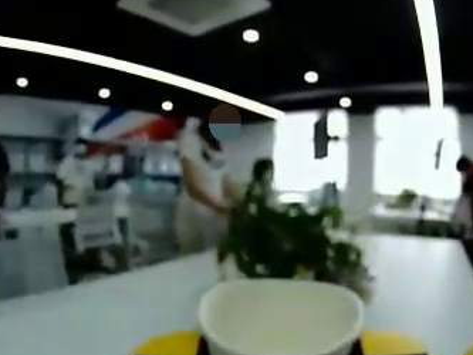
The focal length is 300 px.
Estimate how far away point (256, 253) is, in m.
0.865
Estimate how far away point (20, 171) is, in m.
4.248
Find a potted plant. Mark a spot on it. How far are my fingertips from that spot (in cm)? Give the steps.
Where the fingertips would meet: pixel (263, 320), depth ~ 12.4 cm
Potted plant: pixel (276, 240), depth ~ 82.9 cm
Forward = object depth - fingertip depth = 82.9 - 12.4 = 70.5 cm
Right of the fingertips ~ 2.0 cm
Down from the fingertips ~ 5.3 cm
Distance = sqrt(forward**2 + right**2 + down**2) = sqrt(70.5**2 + 2.0**2 + 5.3**2) = 70.7 cm
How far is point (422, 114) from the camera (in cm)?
521.7
